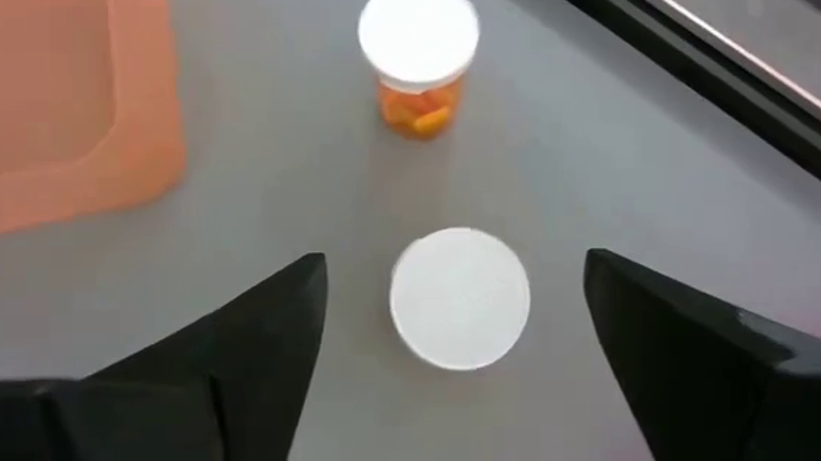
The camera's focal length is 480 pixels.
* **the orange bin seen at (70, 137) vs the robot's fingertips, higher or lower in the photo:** higher
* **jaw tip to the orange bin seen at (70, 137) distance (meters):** 0.209
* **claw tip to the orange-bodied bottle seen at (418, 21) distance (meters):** 0.101
